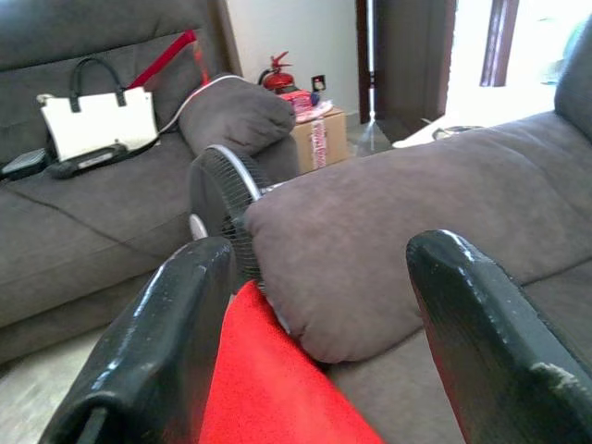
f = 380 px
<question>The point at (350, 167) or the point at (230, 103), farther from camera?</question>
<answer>the point at (230, 103)</answer>
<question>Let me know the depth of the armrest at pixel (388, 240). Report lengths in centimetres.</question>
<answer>~45.1 cm</answer>
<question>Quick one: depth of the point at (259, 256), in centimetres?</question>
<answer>~49.6 cm</answer>
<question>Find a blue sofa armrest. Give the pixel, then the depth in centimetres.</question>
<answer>I can't find the blue sofa armrest in this picture.</answer>
